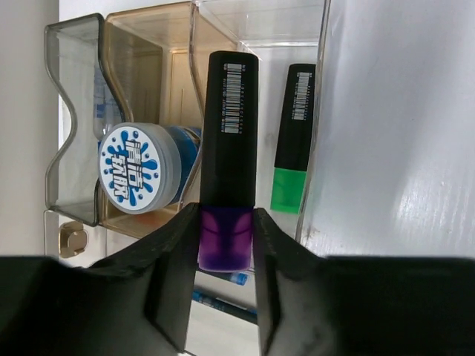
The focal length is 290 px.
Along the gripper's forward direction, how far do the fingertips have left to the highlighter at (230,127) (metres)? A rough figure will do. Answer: 0.02
